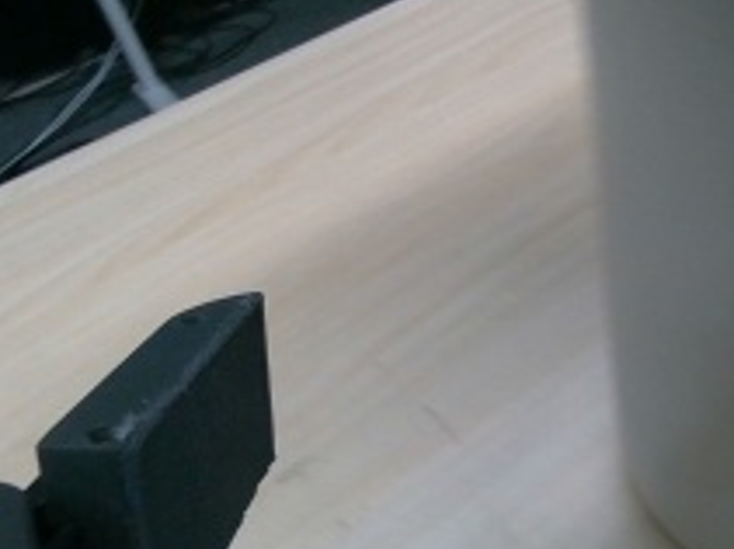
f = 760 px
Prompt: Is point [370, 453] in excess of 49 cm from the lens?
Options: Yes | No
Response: No

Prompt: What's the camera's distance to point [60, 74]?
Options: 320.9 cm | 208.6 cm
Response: 208.6 cm

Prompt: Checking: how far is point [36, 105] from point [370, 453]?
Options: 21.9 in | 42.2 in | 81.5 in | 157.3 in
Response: 81.5 in

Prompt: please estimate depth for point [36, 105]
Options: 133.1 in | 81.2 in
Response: 81.2 in

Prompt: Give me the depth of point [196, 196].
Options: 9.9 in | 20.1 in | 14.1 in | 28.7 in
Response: 14.1 in

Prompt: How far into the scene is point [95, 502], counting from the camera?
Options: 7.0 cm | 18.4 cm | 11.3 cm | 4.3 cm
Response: 7.0 cm

